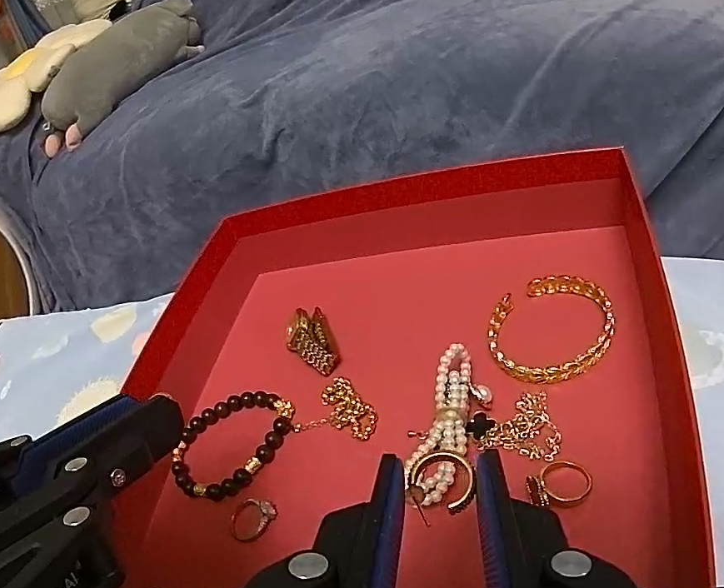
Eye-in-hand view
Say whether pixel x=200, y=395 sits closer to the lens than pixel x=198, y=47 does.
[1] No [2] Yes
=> 2
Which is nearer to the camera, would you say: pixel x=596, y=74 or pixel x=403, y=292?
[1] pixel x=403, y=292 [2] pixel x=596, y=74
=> 1
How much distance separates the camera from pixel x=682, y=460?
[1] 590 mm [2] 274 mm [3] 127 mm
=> 3
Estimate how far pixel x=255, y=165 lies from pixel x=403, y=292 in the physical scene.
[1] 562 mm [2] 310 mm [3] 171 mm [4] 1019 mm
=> 1
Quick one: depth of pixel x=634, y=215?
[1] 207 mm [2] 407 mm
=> 1
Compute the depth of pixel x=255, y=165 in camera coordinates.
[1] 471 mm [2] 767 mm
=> 2
